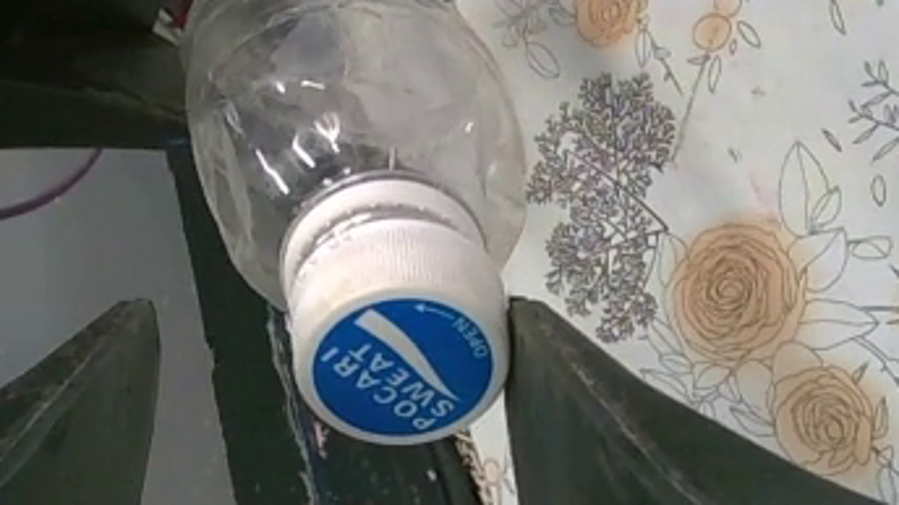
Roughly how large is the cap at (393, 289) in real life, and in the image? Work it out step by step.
Actual size ≈ 3.8 cm
Endpoints: (378, 178), (415, 440)
Size in the image = √((415 - 378)² + (440 - 178)²) = 265 px
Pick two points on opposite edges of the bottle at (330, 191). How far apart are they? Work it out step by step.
Actual size ≈ 6.0 cm
Endpoints: (205, 191), (521, 191)
Size in the image = 521 - 205 = 316 px
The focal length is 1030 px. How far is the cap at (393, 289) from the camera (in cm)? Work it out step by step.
Distance from the camera = focal length × actual size / size in the image = 1030 × 3.8 / 265 = 14.8 cm
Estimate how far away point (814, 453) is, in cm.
25.6
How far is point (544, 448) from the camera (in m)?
0.118
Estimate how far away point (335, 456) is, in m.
0.409
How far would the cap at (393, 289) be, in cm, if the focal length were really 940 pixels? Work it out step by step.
Distance from the camera = focal length × actual size / size in the image = 940 × 3.8 / 265 = 13.5 cm
